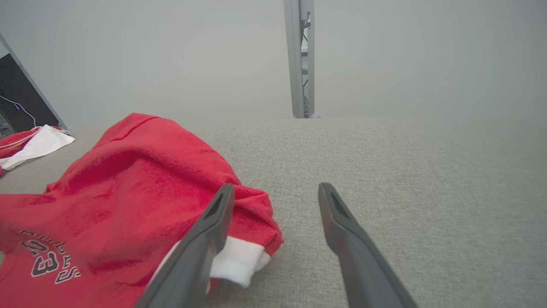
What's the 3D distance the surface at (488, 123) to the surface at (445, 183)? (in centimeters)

Around 18.4 cm, point to point.

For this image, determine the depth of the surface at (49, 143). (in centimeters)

The surface at (49, 143) sits about 38.5 cm away.

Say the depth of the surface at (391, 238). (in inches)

Estimated at 6.1 in.

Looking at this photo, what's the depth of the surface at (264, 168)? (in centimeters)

About 24.1 cm from the camera.

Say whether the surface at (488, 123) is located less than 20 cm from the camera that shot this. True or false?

false

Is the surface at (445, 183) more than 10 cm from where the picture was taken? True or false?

true

